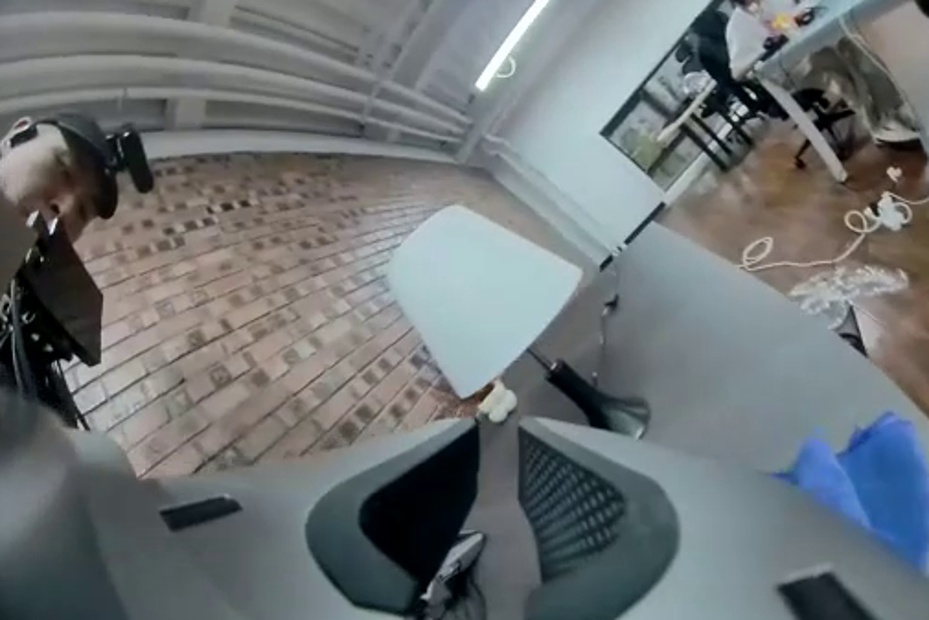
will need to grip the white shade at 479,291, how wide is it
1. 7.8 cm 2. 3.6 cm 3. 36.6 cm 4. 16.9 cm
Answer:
4. 16.9 cm
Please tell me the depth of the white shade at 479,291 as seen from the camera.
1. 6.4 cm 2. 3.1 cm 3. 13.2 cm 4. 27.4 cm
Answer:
4. 27.4 cm
